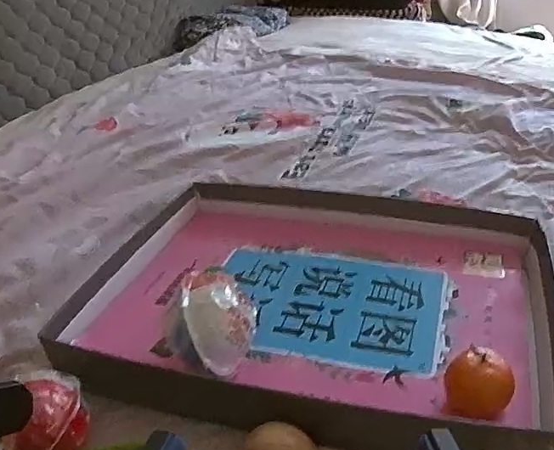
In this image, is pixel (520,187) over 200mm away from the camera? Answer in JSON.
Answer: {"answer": true}
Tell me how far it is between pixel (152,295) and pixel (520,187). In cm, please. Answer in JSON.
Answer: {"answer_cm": 38.5}
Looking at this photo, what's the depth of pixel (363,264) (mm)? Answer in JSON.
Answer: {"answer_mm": 390}
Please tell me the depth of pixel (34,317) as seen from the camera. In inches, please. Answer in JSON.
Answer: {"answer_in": 13.9}
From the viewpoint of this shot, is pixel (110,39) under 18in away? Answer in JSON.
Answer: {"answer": false}
